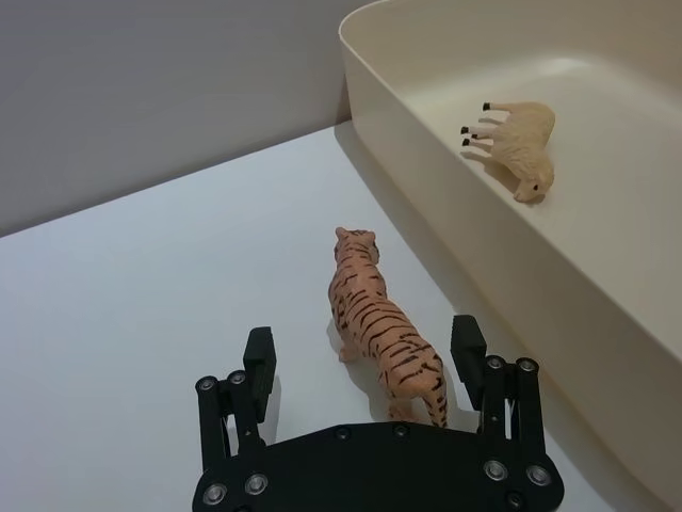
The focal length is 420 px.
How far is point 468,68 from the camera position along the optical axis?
1.118 ft

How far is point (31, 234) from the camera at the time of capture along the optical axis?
261 millimetres

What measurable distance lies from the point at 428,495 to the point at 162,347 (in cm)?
15.2

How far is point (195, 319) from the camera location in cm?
21.8

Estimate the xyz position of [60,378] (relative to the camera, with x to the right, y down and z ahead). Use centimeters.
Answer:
(-13.4, 6.1, 19.7)

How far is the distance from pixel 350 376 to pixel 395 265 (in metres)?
0.07

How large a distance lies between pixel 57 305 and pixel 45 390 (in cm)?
4.9

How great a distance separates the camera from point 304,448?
0.385 feet

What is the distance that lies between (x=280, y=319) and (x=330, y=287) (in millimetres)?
50

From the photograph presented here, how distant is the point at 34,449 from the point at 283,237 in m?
0.15

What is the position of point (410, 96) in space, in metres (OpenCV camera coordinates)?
(0.054, -0.121, 0.330)

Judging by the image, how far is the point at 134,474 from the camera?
17.1 cm

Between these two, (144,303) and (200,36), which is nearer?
(144,303)

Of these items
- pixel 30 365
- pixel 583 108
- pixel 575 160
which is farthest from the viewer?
pixel 583 108

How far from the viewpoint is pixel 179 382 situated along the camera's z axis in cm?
19.6

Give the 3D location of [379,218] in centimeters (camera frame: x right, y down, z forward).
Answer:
(2.3, -2.0, 26.5)

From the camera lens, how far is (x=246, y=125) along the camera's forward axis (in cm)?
30.1

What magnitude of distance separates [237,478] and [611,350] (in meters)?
0.12

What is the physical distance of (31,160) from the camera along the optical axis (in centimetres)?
25.1

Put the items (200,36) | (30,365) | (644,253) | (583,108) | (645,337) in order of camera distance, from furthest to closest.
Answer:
1. (583,108)
2. (200,36)
3. (644,253)
4. (30,365)
5. (645,337)

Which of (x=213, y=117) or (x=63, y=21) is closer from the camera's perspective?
(x=63, y=21)

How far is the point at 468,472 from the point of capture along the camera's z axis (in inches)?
4.27

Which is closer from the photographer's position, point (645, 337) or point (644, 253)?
point (645, 337)
